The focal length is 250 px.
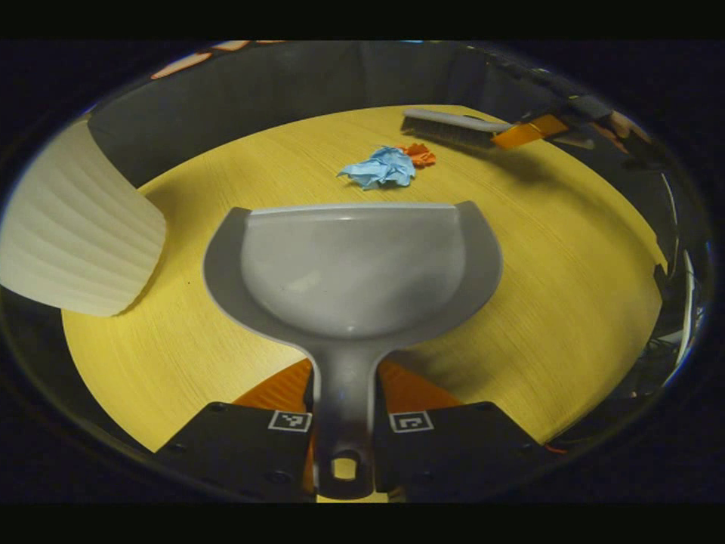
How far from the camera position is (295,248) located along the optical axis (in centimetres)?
19.0

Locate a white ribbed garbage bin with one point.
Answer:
[78,242]

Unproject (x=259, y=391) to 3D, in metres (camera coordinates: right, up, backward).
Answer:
(-0.047, -0.063, -0.092)

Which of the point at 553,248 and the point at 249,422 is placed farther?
the point at 553,248

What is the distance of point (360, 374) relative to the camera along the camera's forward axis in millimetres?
115

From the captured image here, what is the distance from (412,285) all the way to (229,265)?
0.141 metres

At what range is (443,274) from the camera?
0.179 m

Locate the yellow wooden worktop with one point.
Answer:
(571, 301)

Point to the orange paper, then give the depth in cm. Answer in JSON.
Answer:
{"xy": [421, 155], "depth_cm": 29.2}

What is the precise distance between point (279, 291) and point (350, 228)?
8.3 centimetres

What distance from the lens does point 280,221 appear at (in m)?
0.202

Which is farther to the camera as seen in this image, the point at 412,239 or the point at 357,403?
the point at 412,239

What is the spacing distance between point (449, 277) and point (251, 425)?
0.167 m

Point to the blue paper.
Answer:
(380, 168)

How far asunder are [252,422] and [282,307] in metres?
0.109

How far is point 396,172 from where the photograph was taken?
0.846 feet

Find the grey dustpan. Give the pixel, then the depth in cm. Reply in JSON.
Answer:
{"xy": [351, 264], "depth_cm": 18.5}

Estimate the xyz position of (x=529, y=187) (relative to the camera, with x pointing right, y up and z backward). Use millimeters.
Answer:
(253, 145, -280)

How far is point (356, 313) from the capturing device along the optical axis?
0.167 metres

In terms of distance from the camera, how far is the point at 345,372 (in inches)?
4.55

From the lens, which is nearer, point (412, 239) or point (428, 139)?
point (412, 239)

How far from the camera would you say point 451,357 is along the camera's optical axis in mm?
167

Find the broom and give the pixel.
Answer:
(449, 127)
